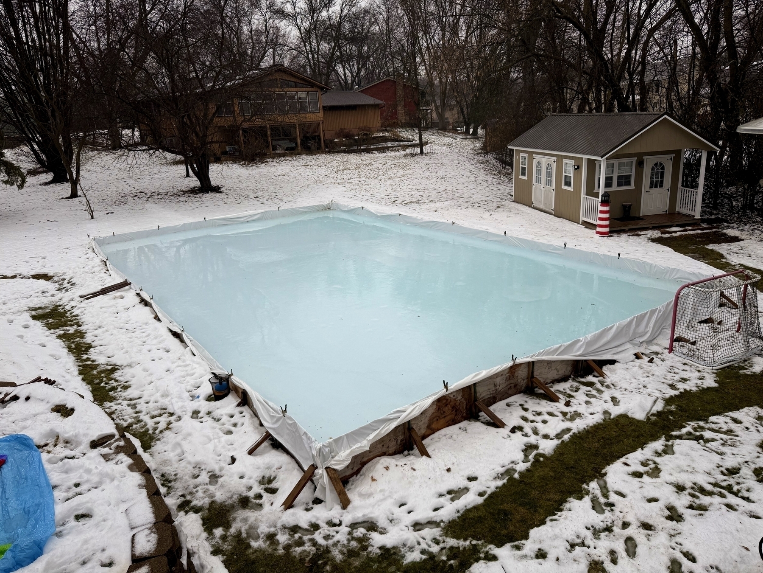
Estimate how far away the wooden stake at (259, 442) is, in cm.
577.0
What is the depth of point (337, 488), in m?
5.031
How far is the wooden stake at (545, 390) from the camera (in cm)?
668.4
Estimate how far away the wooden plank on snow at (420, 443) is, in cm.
567.6
